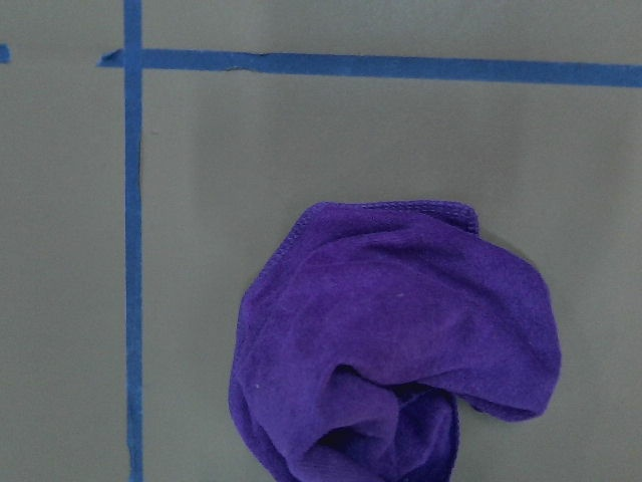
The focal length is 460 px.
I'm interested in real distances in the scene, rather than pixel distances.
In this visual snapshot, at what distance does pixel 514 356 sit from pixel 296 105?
0.158m

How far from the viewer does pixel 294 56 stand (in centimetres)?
23.1

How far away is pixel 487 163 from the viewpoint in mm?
229

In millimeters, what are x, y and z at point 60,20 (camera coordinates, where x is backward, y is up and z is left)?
(-243, 115, 138)

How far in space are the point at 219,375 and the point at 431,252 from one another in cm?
13.9

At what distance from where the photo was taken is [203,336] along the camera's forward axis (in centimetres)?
26.3

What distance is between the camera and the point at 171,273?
25.9 cm

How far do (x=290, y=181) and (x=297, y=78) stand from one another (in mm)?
51

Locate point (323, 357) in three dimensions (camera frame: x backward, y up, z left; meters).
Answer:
(-0.167, -0.043, 0.000)

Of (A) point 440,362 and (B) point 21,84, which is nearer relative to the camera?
(A) point 440,362

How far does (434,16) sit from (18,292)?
0.903 feet

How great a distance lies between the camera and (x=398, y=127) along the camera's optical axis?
0.231 meters

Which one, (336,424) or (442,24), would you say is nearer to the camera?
(336,424)

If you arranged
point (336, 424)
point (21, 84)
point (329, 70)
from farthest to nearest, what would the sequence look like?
point (21, 84)
point (329, 70)
point (336, 424)

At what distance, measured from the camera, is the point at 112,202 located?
0.256 meters

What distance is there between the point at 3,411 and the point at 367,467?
0.235 m

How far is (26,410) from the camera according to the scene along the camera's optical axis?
0.286 m

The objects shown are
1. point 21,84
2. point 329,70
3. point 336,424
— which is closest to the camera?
point 336,424

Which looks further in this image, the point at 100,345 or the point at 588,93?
the point at 100,345

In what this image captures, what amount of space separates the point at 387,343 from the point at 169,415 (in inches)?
6.47

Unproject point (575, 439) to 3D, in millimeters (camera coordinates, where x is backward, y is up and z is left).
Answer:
(-247, -107, -135)

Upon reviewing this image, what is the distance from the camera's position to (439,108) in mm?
227

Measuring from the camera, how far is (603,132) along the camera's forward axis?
0.220 meters
